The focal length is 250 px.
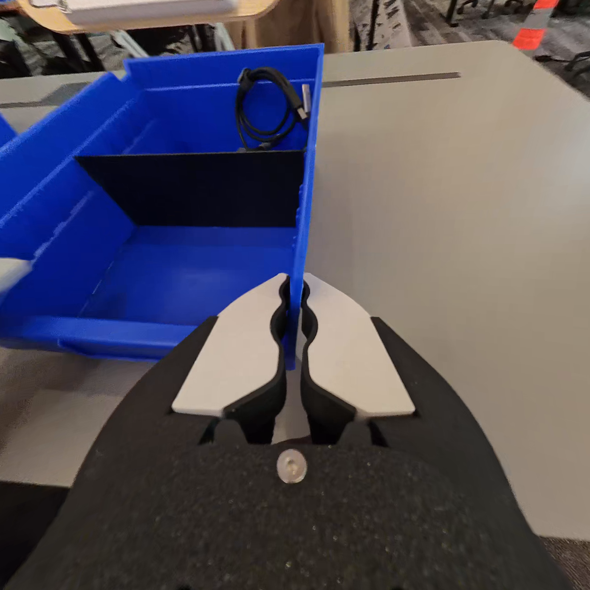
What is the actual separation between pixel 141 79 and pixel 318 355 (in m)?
0.36

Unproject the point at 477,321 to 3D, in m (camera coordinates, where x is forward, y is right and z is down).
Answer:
(0.184, 0.136, 0.020)

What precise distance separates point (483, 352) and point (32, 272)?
12.88 inches

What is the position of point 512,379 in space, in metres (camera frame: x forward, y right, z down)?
(0.161, 0.141, 0.055)

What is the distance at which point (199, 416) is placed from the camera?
6.2cm

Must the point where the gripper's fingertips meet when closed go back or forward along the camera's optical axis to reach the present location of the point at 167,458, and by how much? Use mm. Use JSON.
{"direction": "back", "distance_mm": 90}

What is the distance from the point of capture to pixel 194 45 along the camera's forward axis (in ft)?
7.20

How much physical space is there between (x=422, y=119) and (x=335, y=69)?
25.0cm

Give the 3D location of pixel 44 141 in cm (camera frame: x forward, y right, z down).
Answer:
(19.1, -19.3, -11.8)

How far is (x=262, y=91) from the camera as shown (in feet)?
0.87

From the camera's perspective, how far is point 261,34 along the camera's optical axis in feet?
4.01

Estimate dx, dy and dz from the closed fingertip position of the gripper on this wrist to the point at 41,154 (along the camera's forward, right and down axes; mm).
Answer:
(46, -193, -97)

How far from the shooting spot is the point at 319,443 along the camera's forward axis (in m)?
0.15

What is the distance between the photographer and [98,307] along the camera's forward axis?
0.21 m

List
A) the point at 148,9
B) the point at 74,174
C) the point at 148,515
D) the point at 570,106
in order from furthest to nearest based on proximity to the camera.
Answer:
the point at 570,106 > the point at 148,9 > the point at 74,174 > the point at 148,515

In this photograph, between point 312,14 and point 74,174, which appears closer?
point 74,174

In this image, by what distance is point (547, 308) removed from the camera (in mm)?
186

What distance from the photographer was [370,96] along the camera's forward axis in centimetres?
40.7

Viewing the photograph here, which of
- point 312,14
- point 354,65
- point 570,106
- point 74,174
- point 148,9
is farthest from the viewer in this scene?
point 312,14

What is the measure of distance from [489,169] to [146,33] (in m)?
2.91

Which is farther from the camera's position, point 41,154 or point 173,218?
point 173,218

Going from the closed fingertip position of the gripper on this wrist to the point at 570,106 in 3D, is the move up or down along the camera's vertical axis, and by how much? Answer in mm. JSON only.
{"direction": "up", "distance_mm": 248}

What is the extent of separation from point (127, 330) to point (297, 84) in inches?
11.28

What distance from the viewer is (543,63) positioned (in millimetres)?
2144

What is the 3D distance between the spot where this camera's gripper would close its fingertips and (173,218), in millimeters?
180

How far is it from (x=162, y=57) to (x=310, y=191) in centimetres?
25.6
